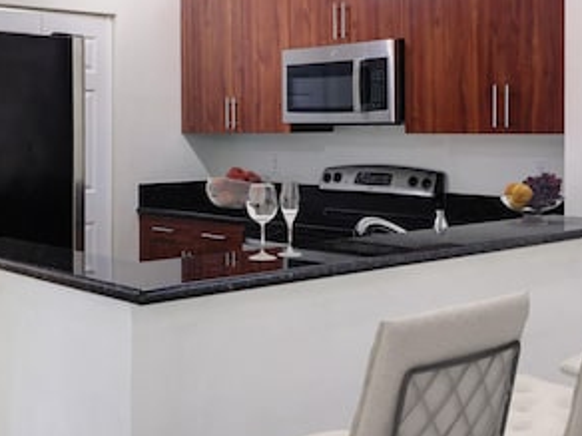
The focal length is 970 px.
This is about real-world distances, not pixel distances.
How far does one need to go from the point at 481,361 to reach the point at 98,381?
2.40 ft

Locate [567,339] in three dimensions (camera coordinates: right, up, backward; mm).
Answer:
(779, -345, -2763)

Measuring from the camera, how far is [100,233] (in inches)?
202

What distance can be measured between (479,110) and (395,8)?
64 centimetres

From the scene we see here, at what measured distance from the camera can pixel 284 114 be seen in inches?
188

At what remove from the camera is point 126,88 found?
5.15m

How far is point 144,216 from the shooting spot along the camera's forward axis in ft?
17.0

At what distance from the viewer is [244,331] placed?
190 cm

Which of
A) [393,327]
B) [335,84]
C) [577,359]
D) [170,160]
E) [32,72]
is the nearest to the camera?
[393,327]

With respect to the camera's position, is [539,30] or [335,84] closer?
[539,30]

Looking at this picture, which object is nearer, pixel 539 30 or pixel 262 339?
pixel 262 339

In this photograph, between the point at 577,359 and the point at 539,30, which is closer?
the point at 577,359

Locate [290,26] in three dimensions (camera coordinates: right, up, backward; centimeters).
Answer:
(-1, 93, -473)

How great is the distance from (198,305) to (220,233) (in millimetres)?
2959

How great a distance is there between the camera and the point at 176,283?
1.75 m

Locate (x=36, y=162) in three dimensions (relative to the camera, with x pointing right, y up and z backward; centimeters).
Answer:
(-94, 21, -355)

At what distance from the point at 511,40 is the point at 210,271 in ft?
7.59

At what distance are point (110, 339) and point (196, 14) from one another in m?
3.73

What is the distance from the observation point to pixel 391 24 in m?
4.29

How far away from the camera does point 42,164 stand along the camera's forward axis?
356 cm

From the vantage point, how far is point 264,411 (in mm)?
1971

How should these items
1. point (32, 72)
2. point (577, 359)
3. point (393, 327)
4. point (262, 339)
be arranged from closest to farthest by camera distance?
point (393, 327) < point (262, 339) < point (577, 359) < point (32, 72)

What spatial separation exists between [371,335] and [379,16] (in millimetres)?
2449
